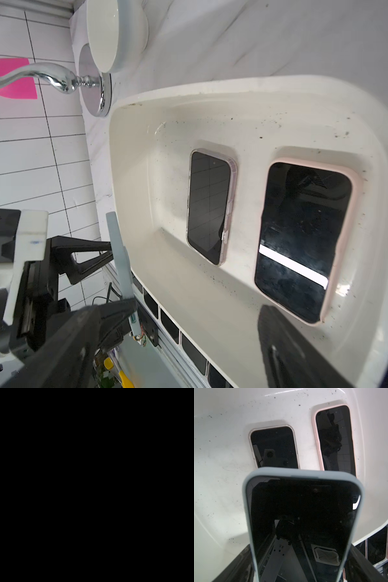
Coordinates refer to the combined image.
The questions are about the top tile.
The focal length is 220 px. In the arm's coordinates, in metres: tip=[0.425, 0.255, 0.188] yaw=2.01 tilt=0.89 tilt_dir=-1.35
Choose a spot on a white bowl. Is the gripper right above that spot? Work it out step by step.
White bowl: pixel (116, 29)
Going straight down, the gripper lands at: (318, 221)
Error right in the image ~ -0.256 m
Error up in the image ~ 0.188 m
Image right, in the arm's axes = (cos(yaw), sin(yaw)) = (cos(2.01), sin(2.01)) = (-0.425, 0.905)
Image up, in the arm's axes = (-sin(yaw), cos(yaw)) = (-0.905, -0.425)
Move = error right * image right + error up * image up = -0.256 * (-0.425, 0.905) + 0.188 * (-0.905, -0.425) = (-0.061, -0.312) m
Goal = tip + move = (0.425, 0.255) + (-0.061, -0.312) = (0.364, -0.057) m
Distance to move = sqrt((-0.061)**2 + (-0.312)**2) = 0.318 m
Lined up (within 0.02 m)? 0.318 >= 0.02, so no
